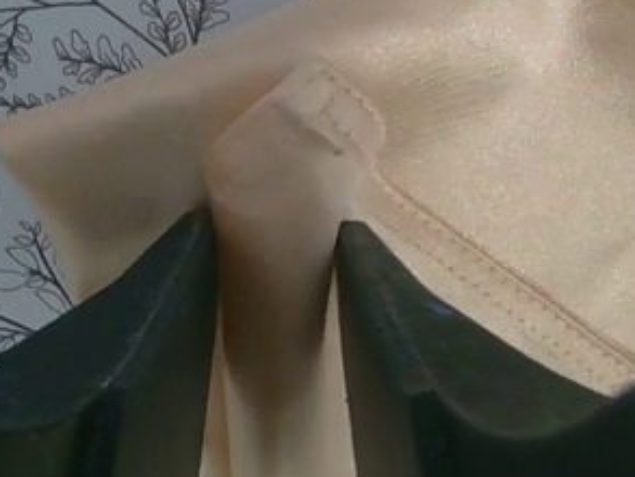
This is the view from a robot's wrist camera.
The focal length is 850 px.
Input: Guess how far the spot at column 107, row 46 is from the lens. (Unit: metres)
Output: Approx. 0.151 metres
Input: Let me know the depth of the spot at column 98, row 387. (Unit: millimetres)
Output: Approx. 78 millimetres
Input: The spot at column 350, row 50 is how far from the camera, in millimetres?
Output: Approx. 140 millimetres
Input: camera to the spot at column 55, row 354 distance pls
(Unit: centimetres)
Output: Approx. 8.7 centimetres
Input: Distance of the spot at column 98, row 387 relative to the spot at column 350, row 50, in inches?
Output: Approx. 3.2 inches
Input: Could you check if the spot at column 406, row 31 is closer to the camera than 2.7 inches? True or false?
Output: False
